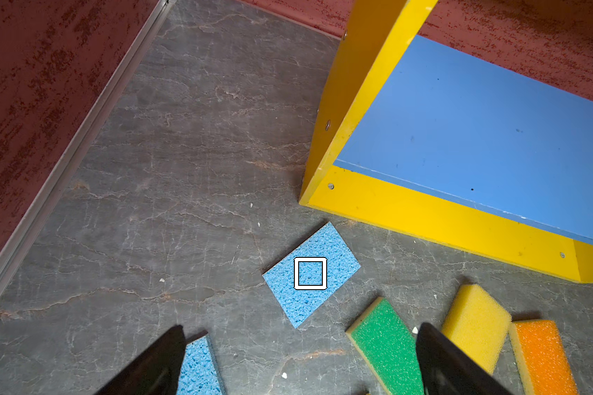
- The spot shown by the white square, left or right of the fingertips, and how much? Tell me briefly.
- 1.3 centimetres right or so.
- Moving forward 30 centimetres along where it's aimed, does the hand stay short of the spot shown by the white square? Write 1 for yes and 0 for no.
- 0
